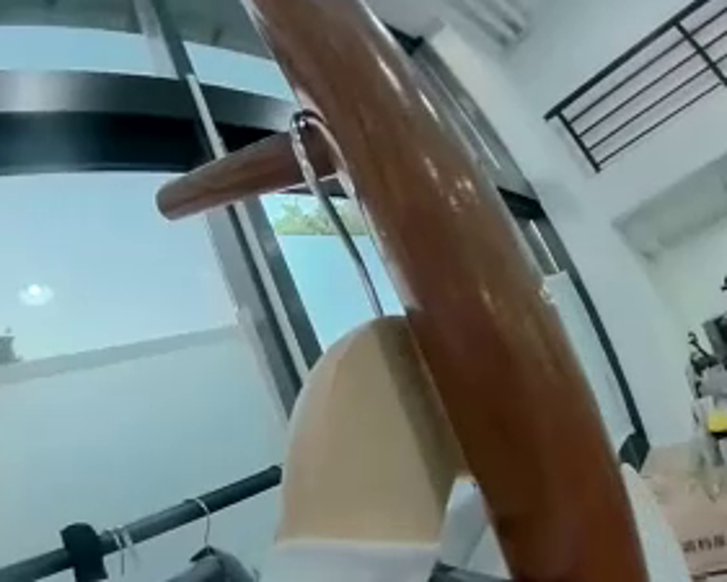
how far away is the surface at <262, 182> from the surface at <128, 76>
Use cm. 127.2 cm
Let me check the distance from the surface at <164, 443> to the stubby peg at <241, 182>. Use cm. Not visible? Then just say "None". 76.7 cm
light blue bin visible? nope
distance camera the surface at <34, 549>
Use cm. 44.0 cm
